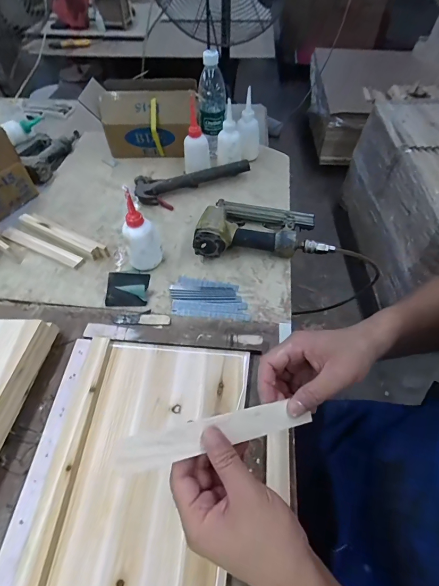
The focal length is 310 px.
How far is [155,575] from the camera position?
0.333 meters

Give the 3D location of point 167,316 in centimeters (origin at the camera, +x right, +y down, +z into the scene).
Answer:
(-8.8, 4.0, 53.1)

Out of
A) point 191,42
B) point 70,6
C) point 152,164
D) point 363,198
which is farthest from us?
point 70,6

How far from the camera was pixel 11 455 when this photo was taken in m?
0.408

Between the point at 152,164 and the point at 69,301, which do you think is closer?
the point at 69,301

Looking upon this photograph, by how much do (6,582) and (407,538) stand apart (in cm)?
43.8

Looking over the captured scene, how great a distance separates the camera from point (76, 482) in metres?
0.379

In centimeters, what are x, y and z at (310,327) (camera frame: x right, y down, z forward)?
(37.7, 14.5, 130.0)

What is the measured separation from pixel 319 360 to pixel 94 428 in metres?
0.301

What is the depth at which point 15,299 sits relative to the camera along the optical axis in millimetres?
573

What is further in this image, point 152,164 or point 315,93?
point 315,93

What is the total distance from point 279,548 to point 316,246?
46.8 cm

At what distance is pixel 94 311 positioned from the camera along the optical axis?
21.46 inches

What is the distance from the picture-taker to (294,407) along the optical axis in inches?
12.81

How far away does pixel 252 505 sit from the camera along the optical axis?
9.86 inches

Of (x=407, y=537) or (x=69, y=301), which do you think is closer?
(x=407, y=537)

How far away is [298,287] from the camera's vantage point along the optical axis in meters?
1.382

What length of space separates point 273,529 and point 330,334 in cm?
19.2

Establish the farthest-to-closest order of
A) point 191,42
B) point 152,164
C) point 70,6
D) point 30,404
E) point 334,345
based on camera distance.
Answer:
point 70,6 → point 191,42 → point 152,164 → point 30,404 → point 334,345

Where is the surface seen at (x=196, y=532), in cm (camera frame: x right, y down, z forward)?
(-1.8, 19.0, 24.8)

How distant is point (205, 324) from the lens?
1.719 ft

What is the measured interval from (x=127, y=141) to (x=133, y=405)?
2.190 feet

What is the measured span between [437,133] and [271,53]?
32.18 inches
